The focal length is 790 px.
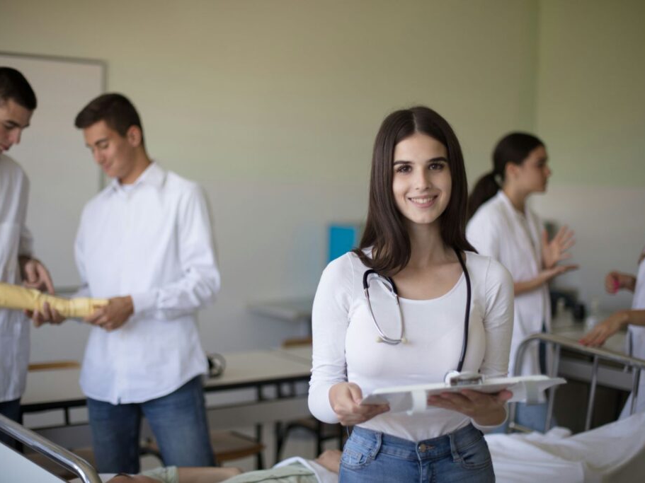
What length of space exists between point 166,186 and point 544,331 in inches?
75.8

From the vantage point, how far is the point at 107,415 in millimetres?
2879

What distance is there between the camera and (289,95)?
592cm

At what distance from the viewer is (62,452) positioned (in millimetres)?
1877

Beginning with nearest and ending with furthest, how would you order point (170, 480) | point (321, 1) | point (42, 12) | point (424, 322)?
point (424, 322) → point (170, 480) → point (42, 12) → point (321, 1)

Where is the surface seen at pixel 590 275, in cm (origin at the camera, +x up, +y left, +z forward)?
(-24, -186, 548)

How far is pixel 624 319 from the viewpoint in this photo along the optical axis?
3.06 m

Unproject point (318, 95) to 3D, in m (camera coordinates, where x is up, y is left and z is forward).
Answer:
(1.13, 0.03, 6.06)

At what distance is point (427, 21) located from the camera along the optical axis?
257 inches

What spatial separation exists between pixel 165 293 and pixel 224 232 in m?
2.98

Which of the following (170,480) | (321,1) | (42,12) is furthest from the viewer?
(321,1)

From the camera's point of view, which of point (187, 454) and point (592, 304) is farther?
point (592, 304)

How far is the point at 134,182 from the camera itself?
2955 millimetres

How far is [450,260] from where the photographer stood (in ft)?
6.16

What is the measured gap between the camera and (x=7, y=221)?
9.11 feet

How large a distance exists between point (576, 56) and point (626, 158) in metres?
0.91

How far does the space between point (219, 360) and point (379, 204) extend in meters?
2.50

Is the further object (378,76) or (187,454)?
(378,76)

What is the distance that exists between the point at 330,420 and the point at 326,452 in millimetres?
890

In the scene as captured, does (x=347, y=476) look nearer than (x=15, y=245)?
Yes

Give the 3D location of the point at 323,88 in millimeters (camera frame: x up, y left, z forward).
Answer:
(1183, -11, 6078)

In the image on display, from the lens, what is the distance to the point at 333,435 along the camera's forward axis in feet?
15.9

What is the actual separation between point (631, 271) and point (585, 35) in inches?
59.1
